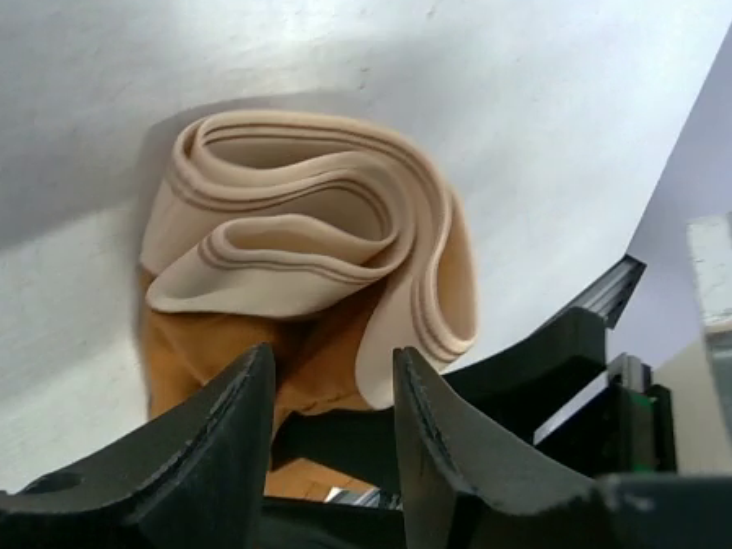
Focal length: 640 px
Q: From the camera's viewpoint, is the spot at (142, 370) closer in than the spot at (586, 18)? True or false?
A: True.
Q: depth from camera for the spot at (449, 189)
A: It's 194 mm away.
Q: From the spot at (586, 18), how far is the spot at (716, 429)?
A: That's roughly 228 mm.
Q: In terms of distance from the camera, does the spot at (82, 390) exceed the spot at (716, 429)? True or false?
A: True.
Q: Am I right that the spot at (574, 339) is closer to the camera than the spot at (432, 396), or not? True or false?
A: False.
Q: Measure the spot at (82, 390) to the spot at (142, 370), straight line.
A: Around 21 mm, point to point.
